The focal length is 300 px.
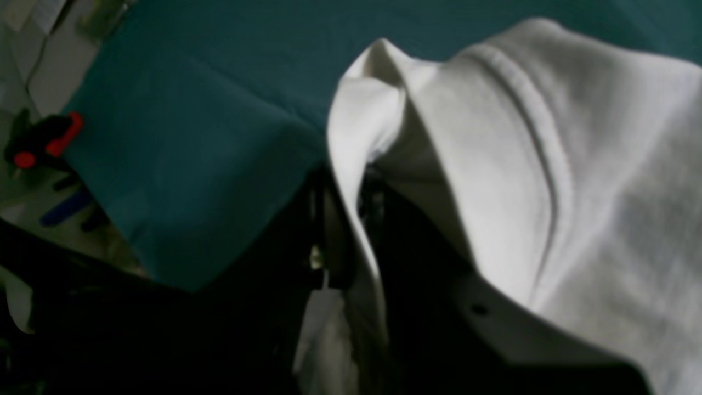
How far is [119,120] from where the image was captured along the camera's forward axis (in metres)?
0.33

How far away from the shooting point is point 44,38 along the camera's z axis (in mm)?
507

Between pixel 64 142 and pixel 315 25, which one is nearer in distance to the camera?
pixel 315 25

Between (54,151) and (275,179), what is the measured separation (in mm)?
359

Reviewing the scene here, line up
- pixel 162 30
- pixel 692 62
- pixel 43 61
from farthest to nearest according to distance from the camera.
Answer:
pixel 43 61
pixel 162 30
pixel 692 62

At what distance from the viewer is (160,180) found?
272 millimetres

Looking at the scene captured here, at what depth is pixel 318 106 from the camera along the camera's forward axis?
0.23 metres

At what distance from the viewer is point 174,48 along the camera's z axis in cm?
31.8

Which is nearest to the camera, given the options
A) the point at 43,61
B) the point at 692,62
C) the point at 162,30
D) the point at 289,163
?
the point at 692,62

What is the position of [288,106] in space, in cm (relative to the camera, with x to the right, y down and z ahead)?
(-5.0, -7.2, 23.8)

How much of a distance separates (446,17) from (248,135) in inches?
6.69

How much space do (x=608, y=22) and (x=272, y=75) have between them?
0.23 meters

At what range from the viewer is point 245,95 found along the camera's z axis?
259 mm

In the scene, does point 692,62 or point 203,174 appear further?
point 203,174

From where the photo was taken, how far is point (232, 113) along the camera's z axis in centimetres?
26.0

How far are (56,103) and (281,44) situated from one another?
1.372 feet

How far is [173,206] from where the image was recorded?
256 mm

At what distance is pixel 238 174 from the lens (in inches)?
9.40

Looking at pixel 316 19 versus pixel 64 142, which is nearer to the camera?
pixel 316 19

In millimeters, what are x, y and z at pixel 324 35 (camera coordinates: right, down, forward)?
(-22, -130, 239)

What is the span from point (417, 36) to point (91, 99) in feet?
1.31

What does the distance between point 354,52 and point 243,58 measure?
11.1 centimetres

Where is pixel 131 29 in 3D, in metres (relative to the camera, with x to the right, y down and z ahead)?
(-0.279, -0.214, 0.378)
